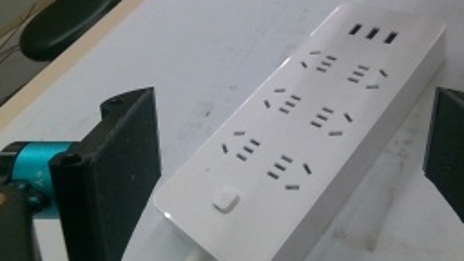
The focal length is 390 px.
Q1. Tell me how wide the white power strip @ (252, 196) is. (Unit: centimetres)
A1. 9.1 centimeters

